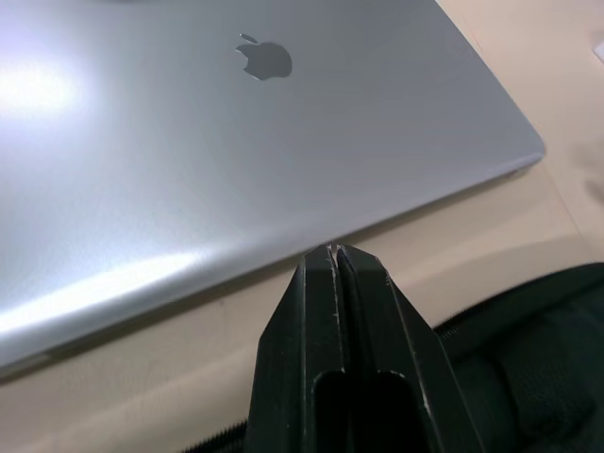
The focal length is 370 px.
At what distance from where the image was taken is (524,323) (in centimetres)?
15.9

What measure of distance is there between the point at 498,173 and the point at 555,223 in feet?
0.18

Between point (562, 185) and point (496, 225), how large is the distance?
2.94 inches

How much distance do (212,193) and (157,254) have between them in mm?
30

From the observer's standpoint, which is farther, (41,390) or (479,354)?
(479,354)

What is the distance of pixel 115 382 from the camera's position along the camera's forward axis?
0.12 m

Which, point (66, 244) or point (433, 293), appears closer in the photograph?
point (66, 244)

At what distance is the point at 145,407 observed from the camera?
0.388ft

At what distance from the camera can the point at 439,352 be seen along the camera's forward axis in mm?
63

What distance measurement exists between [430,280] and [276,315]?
0.12m

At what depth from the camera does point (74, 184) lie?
4.88 inches

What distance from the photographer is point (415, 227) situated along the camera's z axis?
0.19 metres

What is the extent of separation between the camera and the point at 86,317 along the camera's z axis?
11.2 cm

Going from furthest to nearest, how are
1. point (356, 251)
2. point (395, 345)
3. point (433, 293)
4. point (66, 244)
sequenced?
point (433, 293)
point (66, 244)
point (356, 251)
point (395, 345)

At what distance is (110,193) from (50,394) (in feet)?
0.21

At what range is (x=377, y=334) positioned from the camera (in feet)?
0.20

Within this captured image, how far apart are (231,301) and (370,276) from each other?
2.99 inches

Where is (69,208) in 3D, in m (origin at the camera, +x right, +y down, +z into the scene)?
(-0.076, -0.006, 0.120)

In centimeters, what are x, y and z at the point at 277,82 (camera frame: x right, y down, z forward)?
(-1.2, -6.8, 17.7)

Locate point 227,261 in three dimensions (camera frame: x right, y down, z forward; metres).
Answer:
(-0.026, 0.013, 0.132)

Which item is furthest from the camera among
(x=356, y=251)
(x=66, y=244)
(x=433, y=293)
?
(x=433, y=293)

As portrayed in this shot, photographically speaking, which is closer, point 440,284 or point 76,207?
point 76,207

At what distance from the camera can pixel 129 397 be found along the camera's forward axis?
11.8cm
